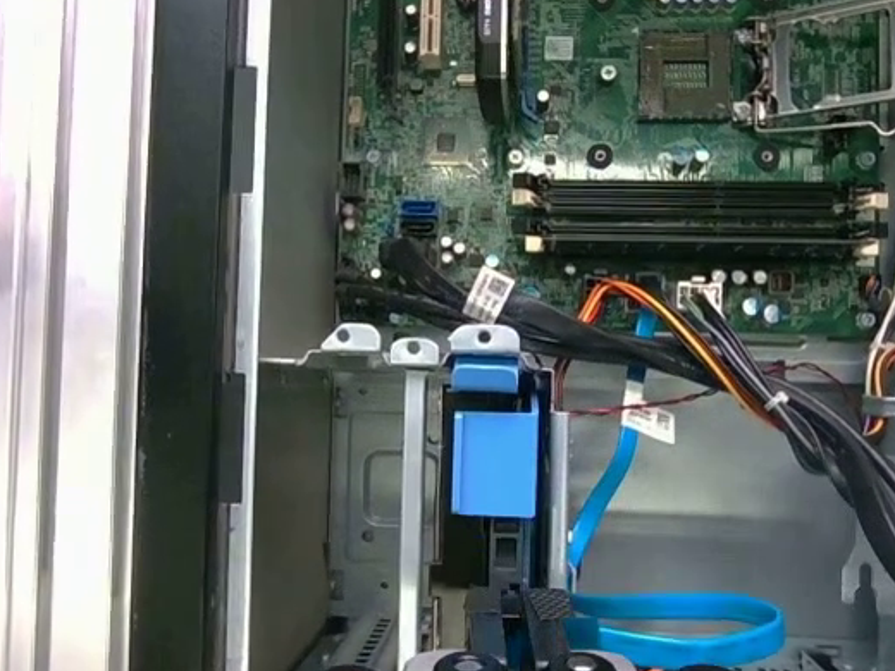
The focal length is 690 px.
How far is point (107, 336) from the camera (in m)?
0.348
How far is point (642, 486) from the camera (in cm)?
32.4
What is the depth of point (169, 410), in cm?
16.1
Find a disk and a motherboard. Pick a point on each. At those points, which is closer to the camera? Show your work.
Disk: pixel (496, 455), depth ≈ 17.1 cm
Motherboard: pixel (646, 107), depth ≈ 31.1 cm
Comparison: 17.1 < 31.1
Closer to the camera: disk
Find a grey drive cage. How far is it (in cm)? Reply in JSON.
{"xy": [372, 504], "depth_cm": 33.0}
